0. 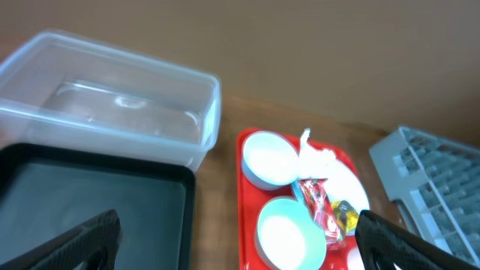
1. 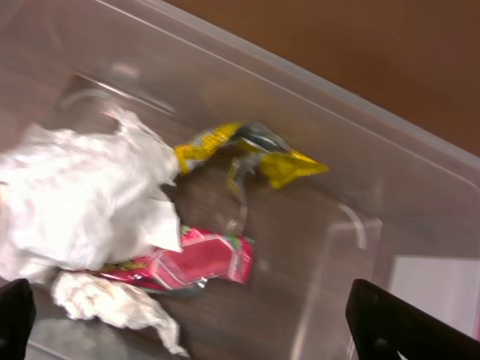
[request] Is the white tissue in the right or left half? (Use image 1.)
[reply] Left.
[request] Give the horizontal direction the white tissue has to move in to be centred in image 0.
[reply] Left.
